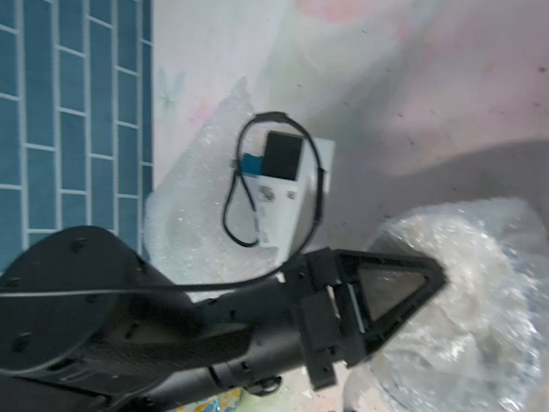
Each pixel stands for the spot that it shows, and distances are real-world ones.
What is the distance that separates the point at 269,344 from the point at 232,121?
326mm

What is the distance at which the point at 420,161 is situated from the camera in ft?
0.80

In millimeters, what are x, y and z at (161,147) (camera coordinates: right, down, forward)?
(-190, -92, 615)

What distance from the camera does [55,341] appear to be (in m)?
0.13

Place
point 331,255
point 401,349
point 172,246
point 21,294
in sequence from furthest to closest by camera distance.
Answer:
point 172,246 > point 401,349 > point 331,255 > point 21,294

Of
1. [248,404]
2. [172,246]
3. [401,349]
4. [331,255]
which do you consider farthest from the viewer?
[172,246]

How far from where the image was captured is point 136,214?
2.221ft

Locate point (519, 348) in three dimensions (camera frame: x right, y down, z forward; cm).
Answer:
(12.5, 6.8, 13.7)

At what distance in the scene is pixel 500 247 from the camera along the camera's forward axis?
0.482 feet

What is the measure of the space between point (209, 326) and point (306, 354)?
0.06 meters

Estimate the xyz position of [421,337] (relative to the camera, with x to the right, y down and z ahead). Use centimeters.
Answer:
(9.4, 7.8, 18.2)

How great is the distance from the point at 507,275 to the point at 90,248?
0.20m

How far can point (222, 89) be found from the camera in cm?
46.1

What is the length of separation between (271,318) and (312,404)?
214 millimetres

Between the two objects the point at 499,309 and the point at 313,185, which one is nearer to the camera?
the point at 499,309

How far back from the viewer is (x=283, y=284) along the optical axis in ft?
0.55

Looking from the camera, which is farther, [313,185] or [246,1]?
[246,1]

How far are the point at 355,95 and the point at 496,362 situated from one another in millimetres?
232

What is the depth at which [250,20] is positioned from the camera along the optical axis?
0.42m

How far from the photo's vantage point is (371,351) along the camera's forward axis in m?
0.17

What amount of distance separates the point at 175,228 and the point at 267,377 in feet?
1.32

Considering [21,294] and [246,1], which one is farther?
[246,1]

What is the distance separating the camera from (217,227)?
1.507 ft
